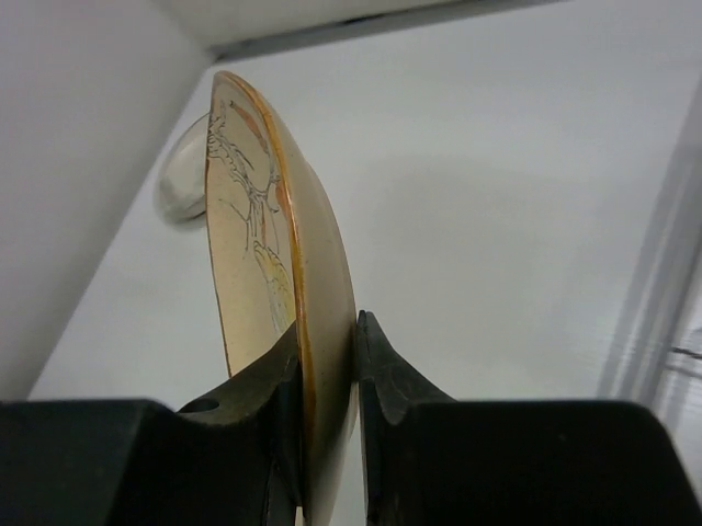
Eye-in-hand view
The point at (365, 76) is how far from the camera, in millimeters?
around 574 millimeters
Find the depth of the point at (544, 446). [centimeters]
around 3.1 centimeters
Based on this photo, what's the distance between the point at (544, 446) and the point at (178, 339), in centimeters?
around 58.0 centimeters
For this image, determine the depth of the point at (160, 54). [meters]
around 0.786 meters
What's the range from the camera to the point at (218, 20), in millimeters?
around 763 millimeters
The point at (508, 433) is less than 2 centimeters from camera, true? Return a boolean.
false
